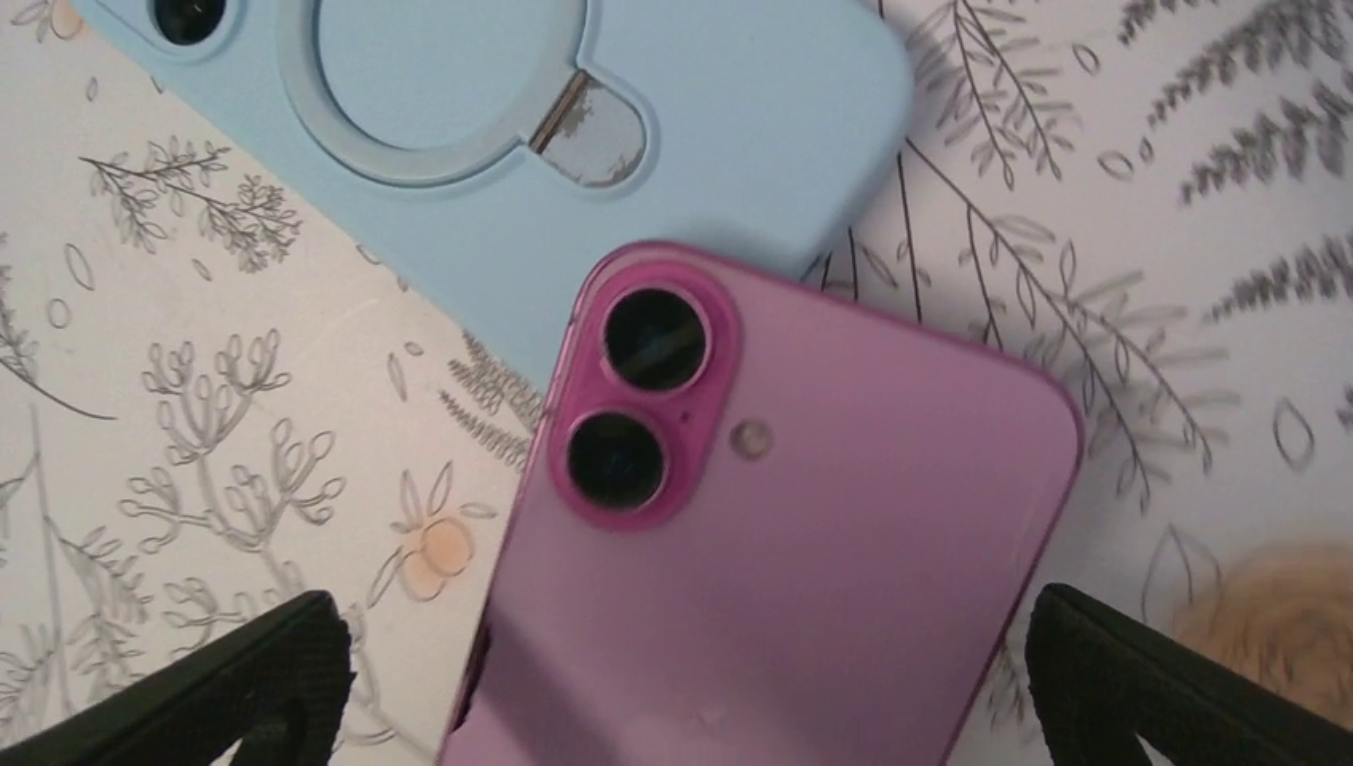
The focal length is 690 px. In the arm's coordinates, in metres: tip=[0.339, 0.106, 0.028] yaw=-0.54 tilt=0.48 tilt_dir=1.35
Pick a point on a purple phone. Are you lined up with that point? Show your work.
Purple phone: pixel (801, 469)
Where the gripper would land: (695, 628)
Offset right in the picture ≈ 0.016 m
Offset up in the picture ≈ 0.022 m
Picture right, in the arm's axes = (cos(yaw), sin(yaw)) = (cos(-0.54), sin(-0.54)) = (0.858, -0.514)
Picture up, in the arm's axes = (-sin(yaw), cos(yaw)) = (0.514, 0.858)
Move = offset right * picture right + offset up * picture up = 0.016 * (0.858, -0.514) + 0.022 * (0.514, 0.858) = (0.025, 0.011) m
Goal = tip + move = (0.339, 0.106) + (0.025, 0.011) = (0.364, 0.117) m
Distance to move = sqrt(0.025^2 + 0.011^2) = 0.027 m
Lined up (within 0.02 m)? 0.027 >= 0.02, so no
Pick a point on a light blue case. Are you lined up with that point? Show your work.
Light blue case: pixel (509, 134)
Where the gripper would land: (695, 628)
Offset right in the picture ≈ -0.031 m
Offset up in the picture ≈ 0.075 m
Picture right, in the arm's axes = (cos(yaw), sin(yaw)) = (cos(-0.54), sin(-0.54)) = (0.858, -0.514)
Picture up, in the arm's axes = (-sin(yaw), cos(yaw)) = (0.514, 0.858)
Move = offset right * picture right + offset up * picture up = -0.031 * (0.858, -0.514) + 0.075 * (0.514, 0.858) = (0.012, 0.080) m
Goal = tip + move = (0.339, 0.106) + (0.012, 0.080) = (0.351, 0.186) m
Distance to move = sqrt(0.012^2 + 0.080^2) = 0.081 m
Lined up (within 0.02 m)? 0.081 >= 0.02, so no
